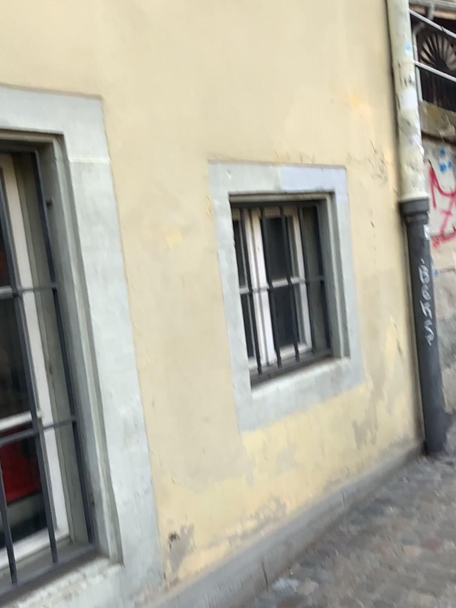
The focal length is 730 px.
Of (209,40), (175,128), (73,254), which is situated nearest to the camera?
(73,254)

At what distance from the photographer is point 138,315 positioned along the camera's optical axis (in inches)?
93.6

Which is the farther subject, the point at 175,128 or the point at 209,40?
the point at 209,40

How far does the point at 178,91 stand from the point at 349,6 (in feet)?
4.56

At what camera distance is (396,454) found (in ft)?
12.3

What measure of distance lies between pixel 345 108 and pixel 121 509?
219 centimetres

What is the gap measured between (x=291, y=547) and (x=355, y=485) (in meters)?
0.61

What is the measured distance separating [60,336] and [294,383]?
1.19 metres

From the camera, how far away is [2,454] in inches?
94.6

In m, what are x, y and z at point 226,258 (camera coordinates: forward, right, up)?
(2.80, -0.01, 0.18)

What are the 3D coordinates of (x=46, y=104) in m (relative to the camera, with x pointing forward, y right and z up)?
(2.12, -0.52, 0.57)

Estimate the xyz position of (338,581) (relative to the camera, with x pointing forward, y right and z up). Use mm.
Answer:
(2779, 428, -1068)

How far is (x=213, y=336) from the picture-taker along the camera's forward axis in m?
2.65

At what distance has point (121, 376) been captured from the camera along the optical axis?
7.58 feet

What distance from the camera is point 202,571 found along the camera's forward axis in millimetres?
2544

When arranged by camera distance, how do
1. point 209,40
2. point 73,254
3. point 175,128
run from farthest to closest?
point 209,40 → point 175,128 → point 73,254

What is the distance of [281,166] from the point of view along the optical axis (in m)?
3.06

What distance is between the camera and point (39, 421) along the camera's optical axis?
218cm

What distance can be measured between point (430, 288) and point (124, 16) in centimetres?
230

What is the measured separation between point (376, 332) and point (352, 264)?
1.26 ft

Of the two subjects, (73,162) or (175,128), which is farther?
(175,128)

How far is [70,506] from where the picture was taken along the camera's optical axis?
2.31 meters
